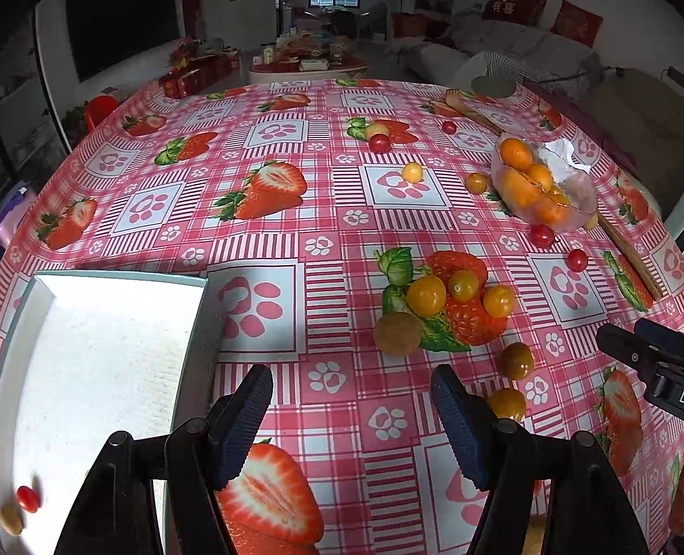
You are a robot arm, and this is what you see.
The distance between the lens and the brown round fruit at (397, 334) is 5.6 inches.
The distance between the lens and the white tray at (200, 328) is 4.9 inches.
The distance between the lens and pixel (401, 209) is 8.9 inches.
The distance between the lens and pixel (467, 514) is 3.8 inches.
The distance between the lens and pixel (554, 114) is 14.3 inches.
